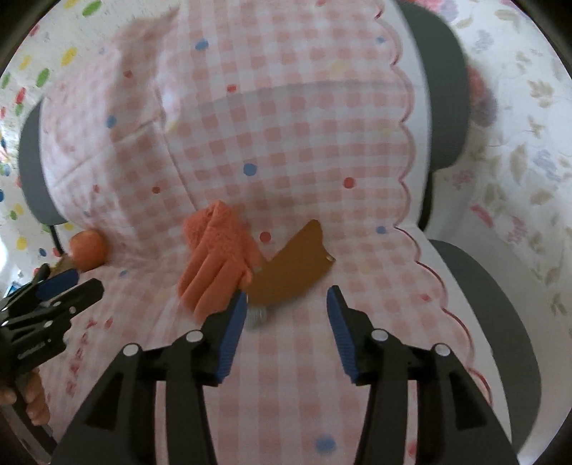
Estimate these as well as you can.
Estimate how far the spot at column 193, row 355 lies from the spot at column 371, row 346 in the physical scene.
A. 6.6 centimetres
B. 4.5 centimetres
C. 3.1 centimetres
A

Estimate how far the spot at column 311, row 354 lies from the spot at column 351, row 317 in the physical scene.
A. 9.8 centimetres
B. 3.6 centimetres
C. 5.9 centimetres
A

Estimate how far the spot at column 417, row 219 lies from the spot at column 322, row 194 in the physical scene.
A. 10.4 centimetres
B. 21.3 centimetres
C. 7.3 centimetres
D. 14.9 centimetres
D

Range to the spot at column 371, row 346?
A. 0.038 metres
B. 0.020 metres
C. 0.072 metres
C

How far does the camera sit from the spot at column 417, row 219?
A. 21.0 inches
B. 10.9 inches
B

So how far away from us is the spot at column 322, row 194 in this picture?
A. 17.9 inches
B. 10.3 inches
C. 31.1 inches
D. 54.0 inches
B

